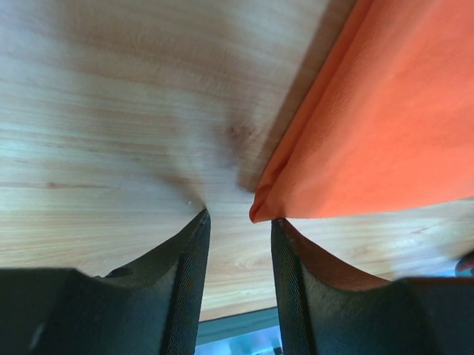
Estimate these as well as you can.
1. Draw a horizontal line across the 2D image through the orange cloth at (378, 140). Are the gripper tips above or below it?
below
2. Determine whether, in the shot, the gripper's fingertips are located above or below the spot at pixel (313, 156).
below
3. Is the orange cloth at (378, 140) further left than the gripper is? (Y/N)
N
